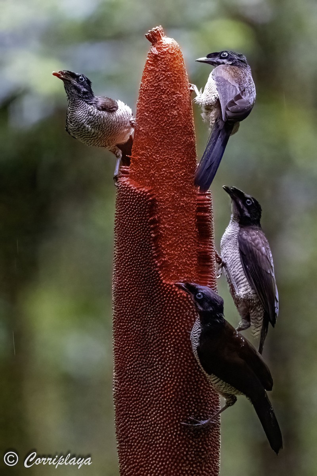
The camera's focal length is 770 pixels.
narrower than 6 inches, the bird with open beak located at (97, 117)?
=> yes
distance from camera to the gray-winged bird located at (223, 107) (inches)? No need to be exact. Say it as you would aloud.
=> forty-four inches
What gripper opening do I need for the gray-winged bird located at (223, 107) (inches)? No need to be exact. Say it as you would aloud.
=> three inches
